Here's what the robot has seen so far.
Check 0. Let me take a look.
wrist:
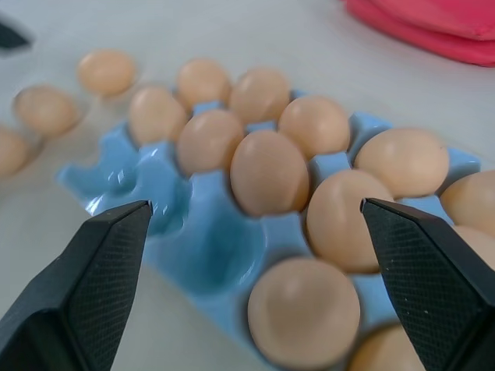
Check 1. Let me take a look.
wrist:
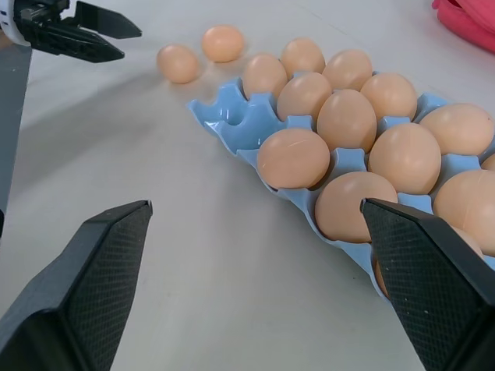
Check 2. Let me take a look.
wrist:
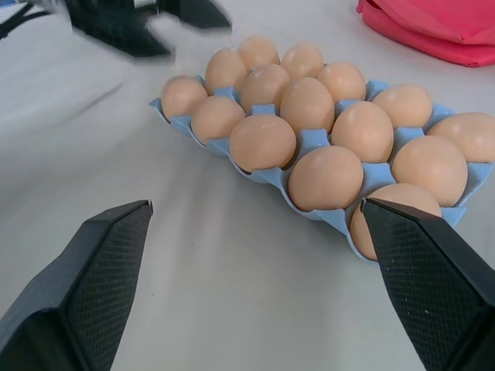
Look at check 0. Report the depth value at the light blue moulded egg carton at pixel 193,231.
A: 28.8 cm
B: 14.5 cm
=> B
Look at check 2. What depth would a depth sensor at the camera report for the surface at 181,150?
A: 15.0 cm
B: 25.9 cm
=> B
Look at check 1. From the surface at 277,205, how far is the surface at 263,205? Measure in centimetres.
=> 1.0 cm
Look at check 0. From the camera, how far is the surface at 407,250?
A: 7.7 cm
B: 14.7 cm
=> A
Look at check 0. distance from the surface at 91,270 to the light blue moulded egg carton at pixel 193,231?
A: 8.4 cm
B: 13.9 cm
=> A
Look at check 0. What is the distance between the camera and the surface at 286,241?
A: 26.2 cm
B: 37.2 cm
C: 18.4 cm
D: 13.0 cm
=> D
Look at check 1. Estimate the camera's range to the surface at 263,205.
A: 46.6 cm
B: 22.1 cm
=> B
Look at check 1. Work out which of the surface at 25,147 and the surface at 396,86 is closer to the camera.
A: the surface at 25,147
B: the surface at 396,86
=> B
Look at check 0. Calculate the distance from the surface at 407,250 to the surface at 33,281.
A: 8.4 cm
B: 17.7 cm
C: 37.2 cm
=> A
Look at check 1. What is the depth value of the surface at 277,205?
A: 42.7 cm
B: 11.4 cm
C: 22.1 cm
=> C
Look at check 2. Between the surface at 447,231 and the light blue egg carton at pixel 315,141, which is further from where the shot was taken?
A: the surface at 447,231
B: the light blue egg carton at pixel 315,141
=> B
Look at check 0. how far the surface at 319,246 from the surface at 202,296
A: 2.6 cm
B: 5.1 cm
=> B
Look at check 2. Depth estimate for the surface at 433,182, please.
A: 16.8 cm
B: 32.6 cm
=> A
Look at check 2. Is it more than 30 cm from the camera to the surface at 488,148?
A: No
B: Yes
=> A
